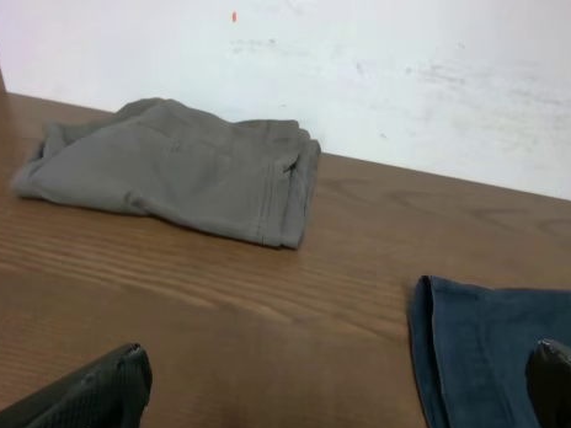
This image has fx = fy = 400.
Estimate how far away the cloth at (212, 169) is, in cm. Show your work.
Physical size ~ 28.7 cm
Edge pixels: (44, 136), (311, 189)
Apparent size = sqrt((311 - 44)**2 + (189 - 136)**2) = 272 px
Depth = focal length * physical size / apparent size = 400 * 28.7 / 272 = 42.2 cm
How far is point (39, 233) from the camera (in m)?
0.352
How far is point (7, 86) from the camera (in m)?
0.580
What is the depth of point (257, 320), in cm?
31.1
